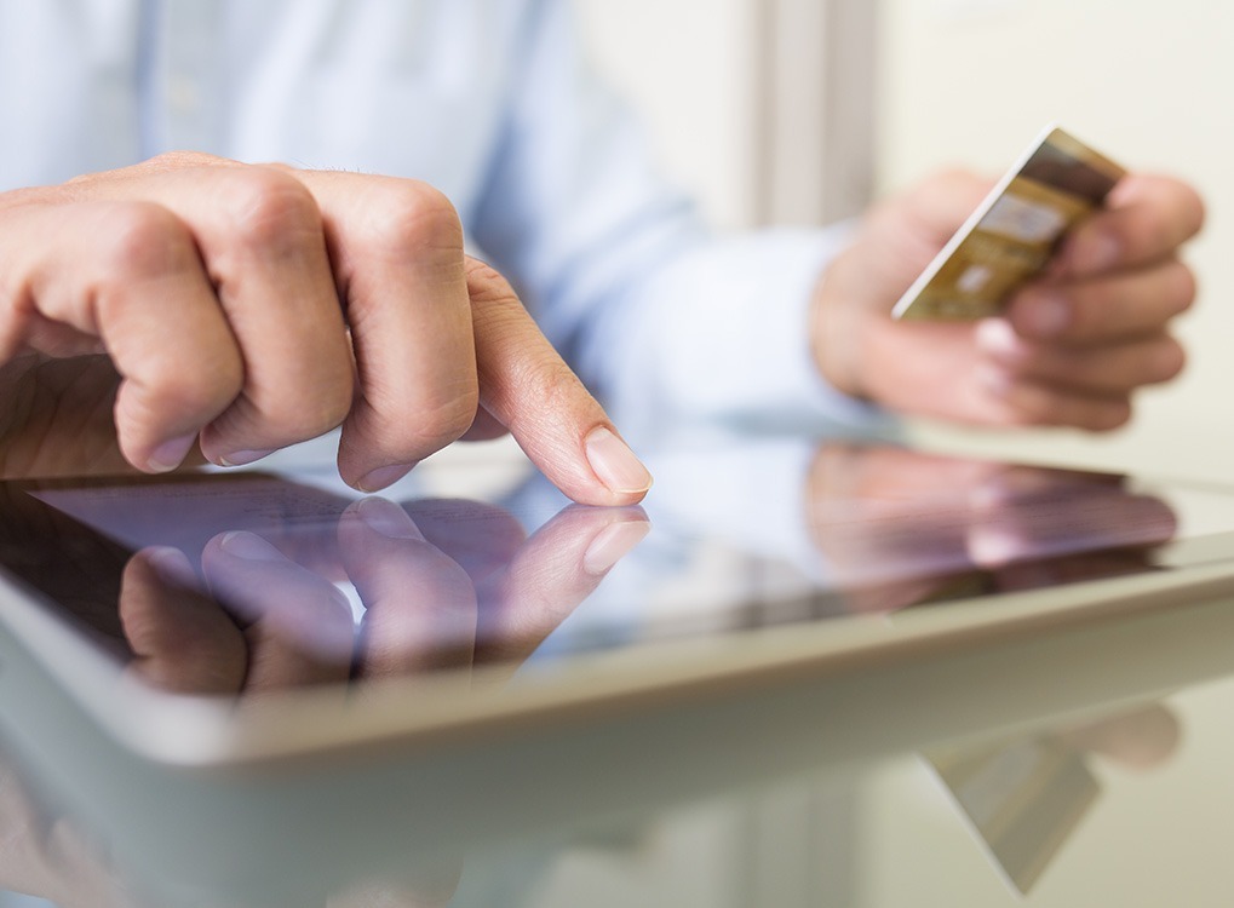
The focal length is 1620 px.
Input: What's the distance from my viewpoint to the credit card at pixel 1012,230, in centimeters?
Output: Around 39.8 cm.
